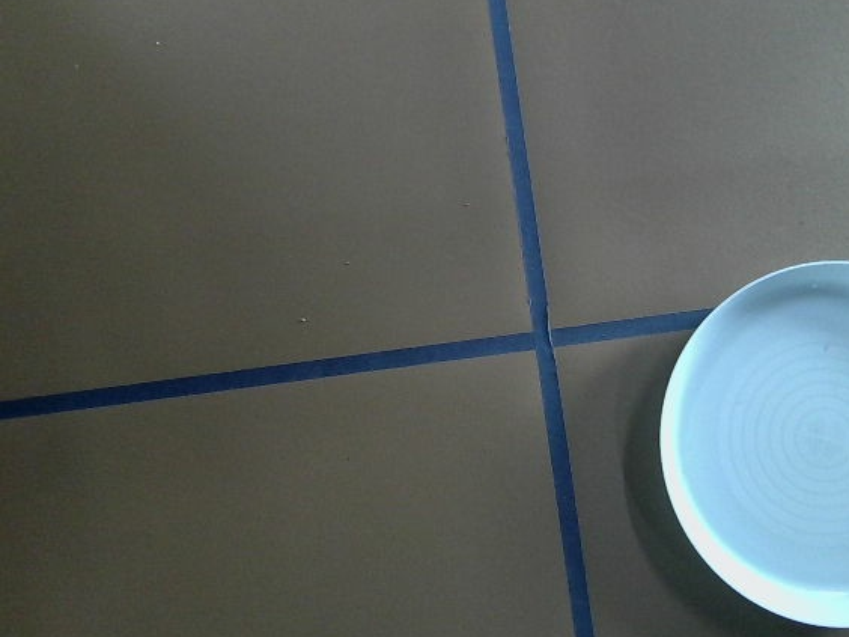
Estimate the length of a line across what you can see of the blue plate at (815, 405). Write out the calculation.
Real size ≈ 17.9 cm
Edges: (812, 264), (812, 624)
Apparent size = 624 − 264 = 360 px
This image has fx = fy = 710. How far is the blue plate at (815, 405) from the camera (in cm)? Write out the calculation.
Depth = focal length × real size / apparent size = 710 × 17.9 / 360 = 35.3 cm
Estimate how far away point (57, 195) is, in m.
0.379
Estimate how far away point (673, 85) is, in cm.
39.0
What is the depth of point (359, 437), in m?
0.371
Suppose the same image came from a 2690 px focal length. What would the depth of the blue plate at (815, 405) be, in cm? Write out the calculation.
Depth = focal length × real size / apparent size = 2690 × 17.9 / 360 = 133.8 cm
